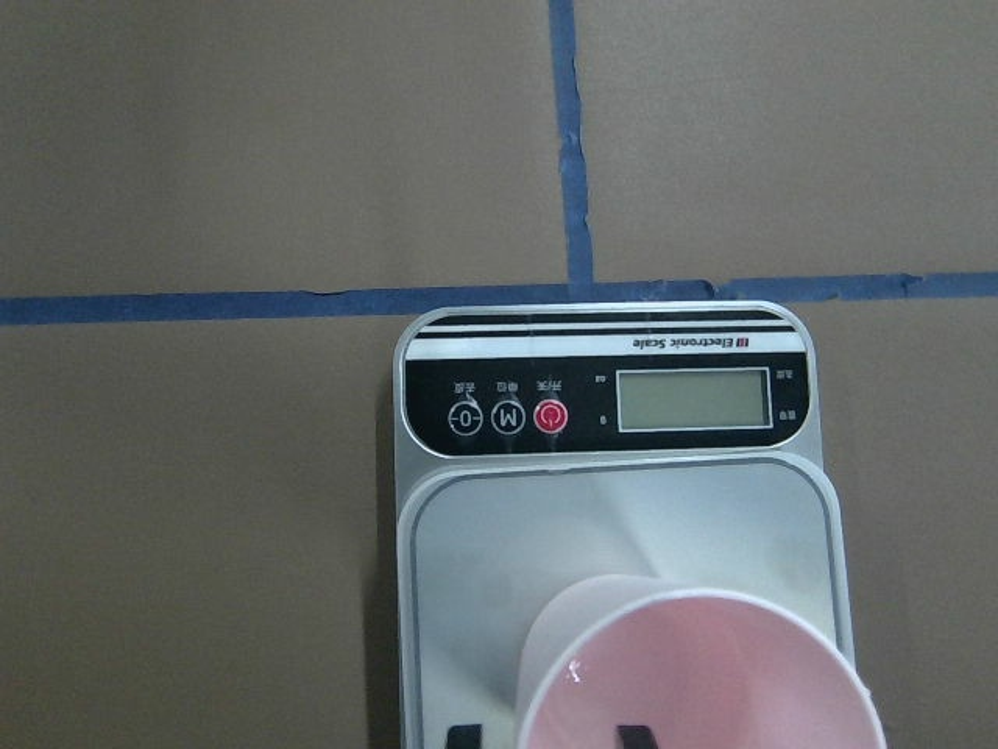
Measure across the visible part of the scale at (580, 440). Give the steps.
Physical span ≈ 14.3 cm
Edges: (398, 530), (839, 517)
Span in the image = √((839 − 398)² + (530 − 517)²) = 441 px
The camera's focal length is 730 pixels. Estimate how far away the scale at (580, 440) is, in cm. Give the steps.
Depth = focal length × physical span ÷ span in the image = 730 × 14.3 ÷ 441 = 23.7 cm
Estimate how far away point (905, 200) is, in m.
0.286
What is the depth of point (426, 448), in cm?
24.5
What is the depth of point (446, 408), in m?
0.247
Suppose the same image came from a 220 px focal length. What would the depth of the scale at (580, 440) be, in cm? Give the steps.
Depth = focal length × physical span ÷ span in the image = 220 × 14.3 ÷ 441 = 7.1 cm
